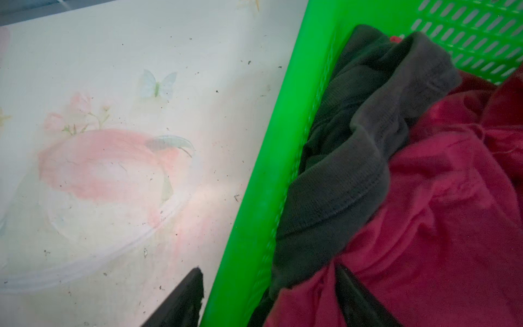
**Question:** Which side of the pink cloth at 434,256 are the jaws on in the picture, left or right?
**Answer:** left

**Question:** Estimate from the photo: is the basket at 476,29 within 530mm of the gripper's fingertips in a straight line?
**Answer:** yes

